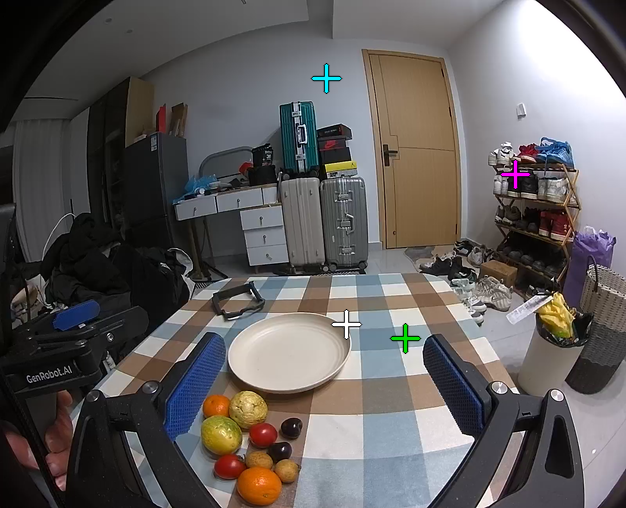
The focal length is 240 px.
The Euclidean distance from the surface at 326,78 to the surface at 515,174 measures 1.907 m.
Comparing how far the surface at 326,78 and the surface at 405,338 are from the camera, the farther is the surface at 326,78.
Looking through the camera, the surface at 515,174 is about 1.087 m away.
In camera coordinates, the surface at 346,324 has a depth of 0.455 m.
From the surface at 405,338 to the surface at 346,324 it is 0.118 m.
